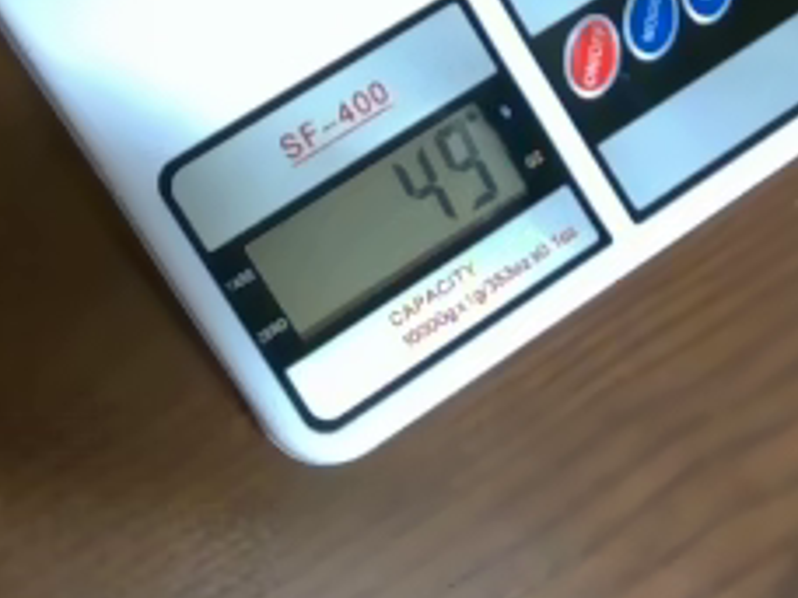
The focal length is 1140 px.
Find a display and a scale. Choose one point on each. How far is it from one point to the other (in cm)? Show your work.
Display: at (393, 215), depth: about 20.5 cm
Scale: at (432, 71), depth: about 20.8 cm
Difference in the image plane: about 2.8 cm
Depth difference = 20.8 - 20.5 = 0.3 cm
Total distance = sqrt(difference in the image plane^2 + depth difference^2) = sqrt(2.8^2 + 0.3^2) = 2.8 cm
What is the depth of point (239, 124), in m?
0.20
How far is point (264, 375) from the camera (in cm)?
19.8
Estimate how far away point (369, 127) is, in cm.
20.5
